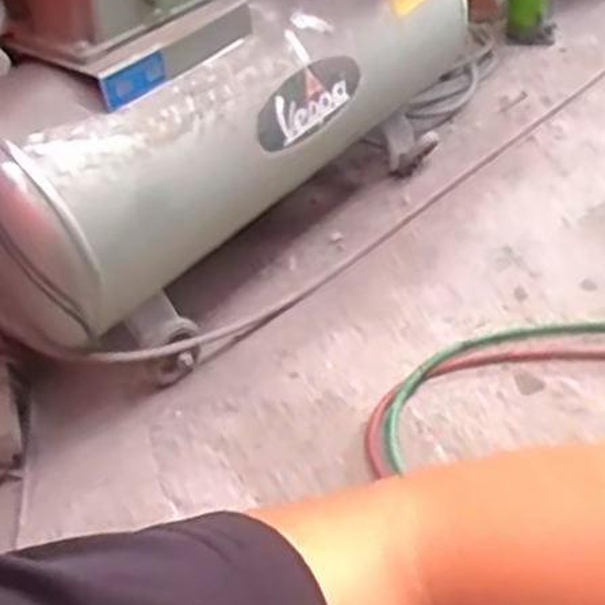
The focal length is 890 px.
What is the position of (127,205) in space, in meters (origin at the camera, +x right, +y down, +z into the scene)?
(-0.203, -0.115, 1.050)

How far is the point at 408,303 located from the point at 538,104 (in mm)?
566

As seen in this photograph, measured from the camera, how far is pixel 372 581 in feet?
0.943

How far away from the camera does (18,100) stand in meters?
1.014

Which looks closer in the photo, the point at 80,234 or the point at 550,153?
the point at 80,234

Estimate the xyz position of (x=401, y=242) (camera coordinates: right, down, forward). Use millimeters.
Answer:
(155, -94, 1391)

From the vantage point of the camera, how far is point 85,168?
1.020 metres

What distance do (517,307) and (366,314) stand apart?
8.59 inches

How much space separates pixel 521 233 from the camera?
1.389 meters

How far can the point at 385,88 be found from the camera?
1.327 metres

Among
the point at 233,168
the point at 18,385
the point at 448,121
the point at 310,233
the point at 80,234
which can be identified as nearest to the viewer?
the point at 80,234

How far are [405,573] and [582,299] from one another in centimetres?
103.4

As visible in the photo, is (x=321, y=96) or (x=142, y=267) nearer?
(x=142, y=267)

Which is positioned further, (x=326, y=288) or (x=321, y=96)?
(x=326, y=288)

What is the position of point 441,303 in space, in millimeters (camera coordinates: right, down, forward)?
(204, 2, 1296)

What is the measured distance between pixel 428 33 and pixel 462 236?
1.051 feet

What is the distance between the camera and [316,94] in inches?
47.64

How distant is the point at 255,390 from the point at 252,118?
365 millimetres

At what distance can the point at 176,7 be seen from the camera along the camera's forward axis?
1.080 metres

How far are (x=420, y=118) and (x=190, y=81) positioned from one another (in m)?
0.630

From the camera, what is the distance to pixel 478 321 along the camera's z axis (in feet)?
4.108

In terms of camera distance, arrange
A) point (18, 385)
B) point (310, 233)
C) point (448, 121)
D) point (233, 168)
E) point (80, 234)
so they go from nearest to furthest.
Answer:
point (80, 234), point (233, 168), point (18, 385), point (310, 233), point (448, 121)

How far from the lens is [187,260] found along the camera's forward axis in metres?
1.157
